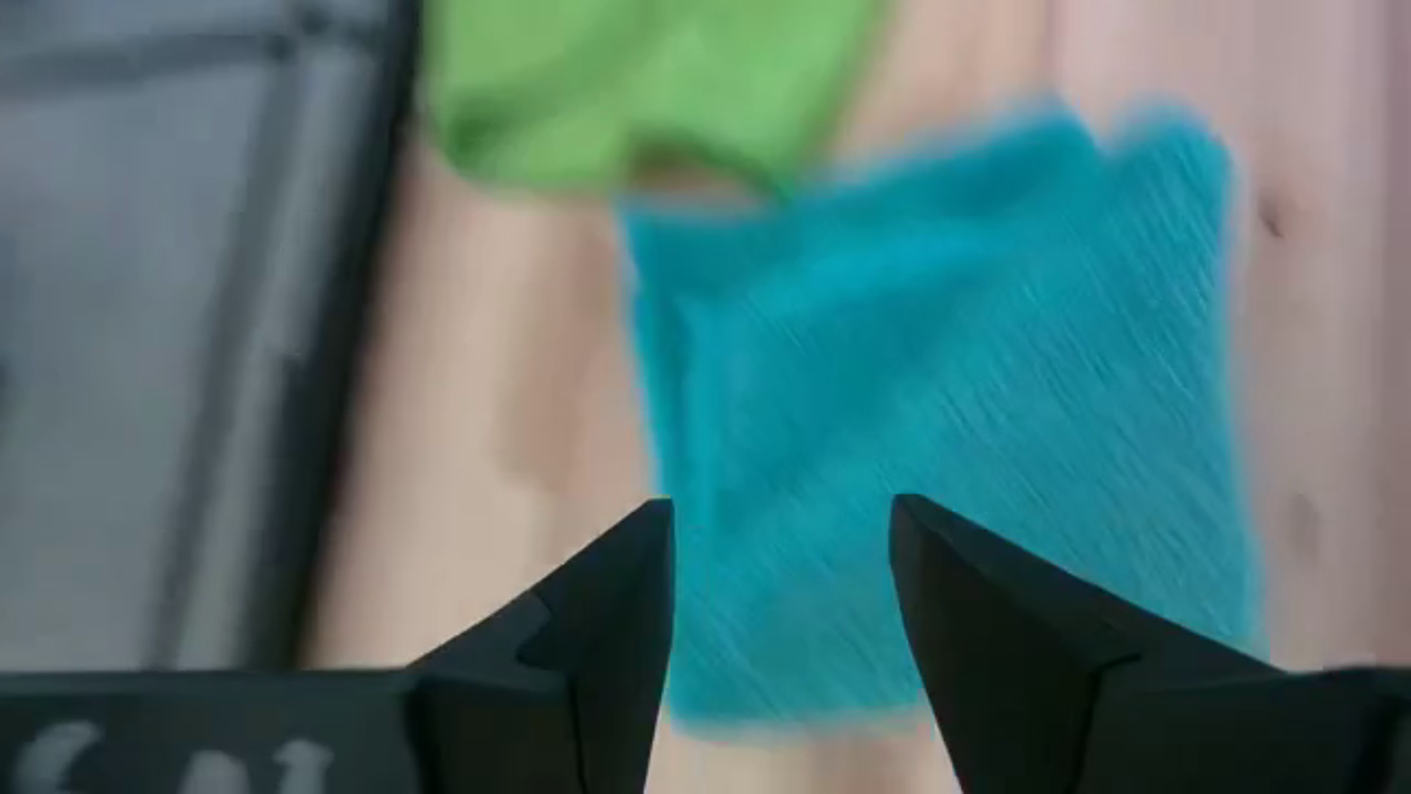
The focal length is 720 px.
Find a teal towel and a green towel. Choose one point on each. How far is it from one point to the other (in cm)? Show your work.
Teal towel: at (938, 331), depth ~ 20.3 cm
Green towel: at (585, 89), depth ~ 26.8 cm
Difference in the image plane ~ 14.9 cm
Depth difference = 26.8 - 20.3 = 6.5 cm
Total distance = sqrt(difference in the image plane**2 + depth difference**2) = sqrt(14.9**2 + 6.5**2) = 16.3 cm
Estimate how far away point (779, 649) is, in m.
0.207
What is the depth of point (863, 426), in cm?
20.9
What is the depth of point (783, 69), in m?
0.228
